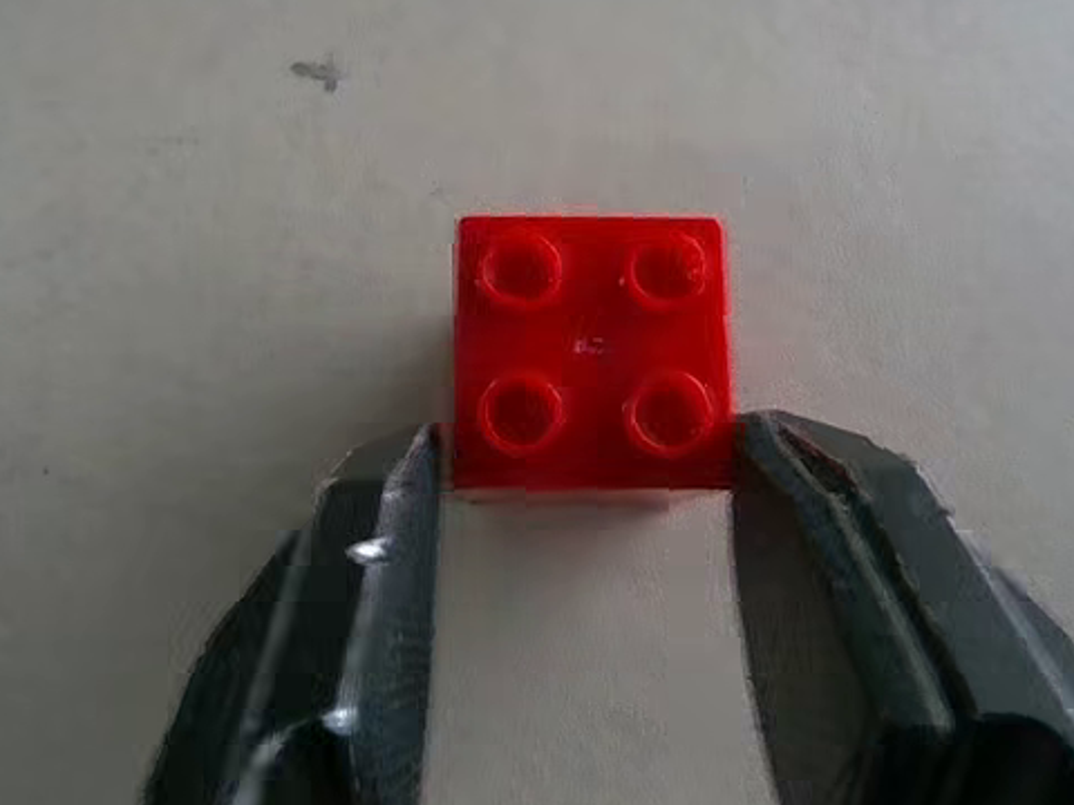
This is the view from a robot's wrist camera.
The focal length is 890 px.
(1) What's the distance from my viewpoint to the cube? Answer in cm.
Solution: approximately 9.7 centimetres
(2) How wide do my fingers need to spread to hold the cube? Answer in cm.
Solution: approximately 3.0 centimetres
